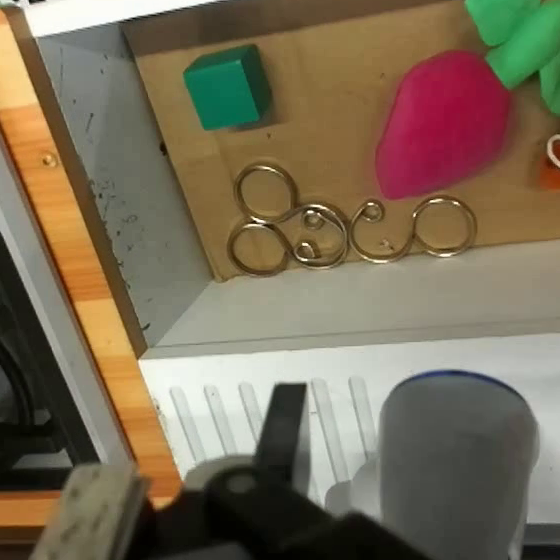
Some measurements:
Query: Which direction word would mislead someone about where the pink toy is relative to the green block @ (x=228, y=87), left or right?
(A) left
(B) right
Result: (A)
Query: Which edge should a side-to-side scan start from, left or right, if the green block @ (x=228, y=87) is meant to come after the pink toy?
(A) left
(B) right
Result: (B)
